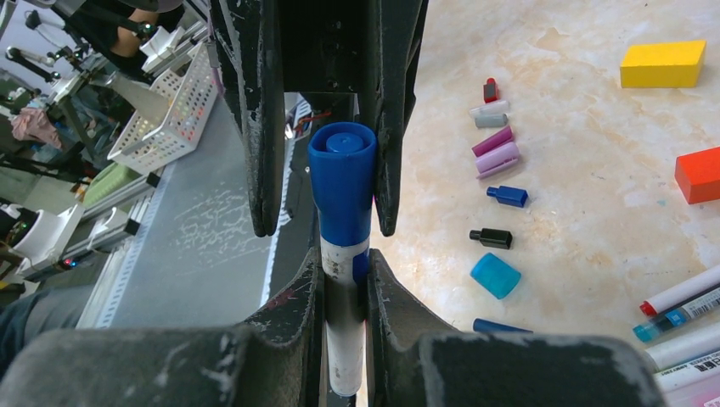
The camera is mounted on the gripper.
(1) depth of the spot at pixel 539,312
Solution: It's roughly 27.0 centimeters from the lens.
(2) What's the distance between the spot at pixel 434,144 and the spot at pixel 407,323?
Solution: It comes to 36.0 centimeters.
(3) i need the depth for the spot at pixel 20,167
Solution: About 257.3 centimeters from the camera.
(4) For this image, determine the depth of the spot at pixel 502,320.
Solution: Somewhere near 28.1 centimeters.
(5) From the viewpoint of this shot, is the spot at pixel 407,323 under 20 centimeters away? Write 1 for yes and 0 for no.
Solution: 1
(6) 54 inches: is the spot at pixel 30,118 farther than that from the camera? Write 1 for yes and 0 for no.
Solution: 1
